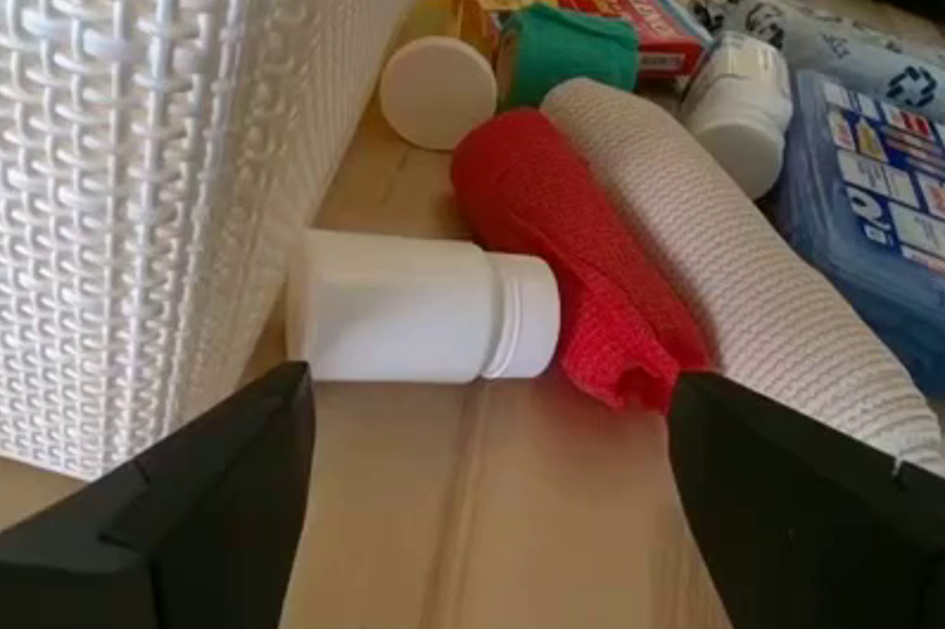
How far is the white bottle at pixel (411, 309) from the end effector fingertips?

Measured at the fingertips, my distance to the white bottle at pixel (411, 309) is 3.6 in.

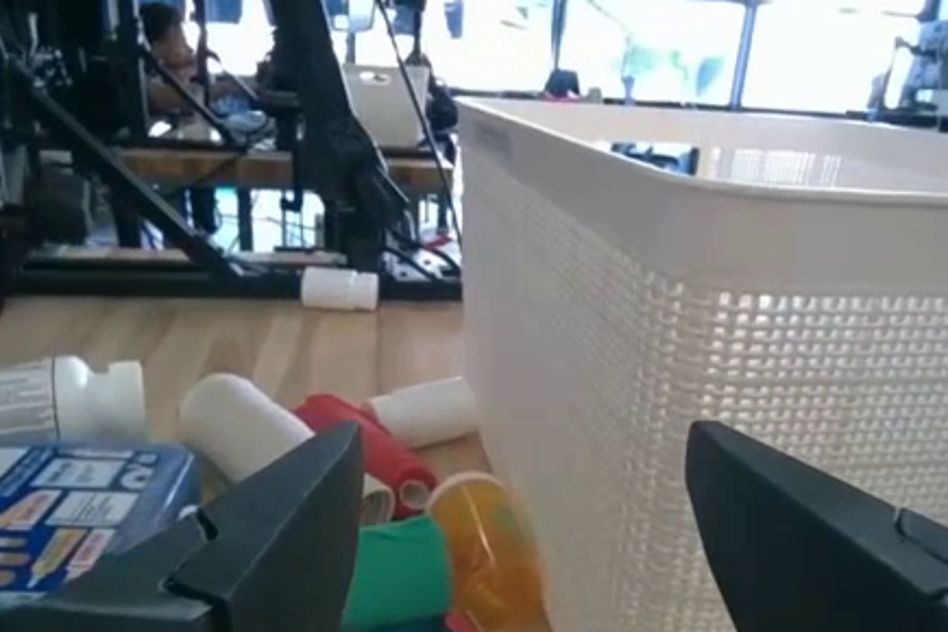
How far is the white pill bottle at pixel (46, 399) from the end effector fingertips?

Measured at the fingertips, my distance to the white pill bottle at pixel (46, 399) is 14.5 in.

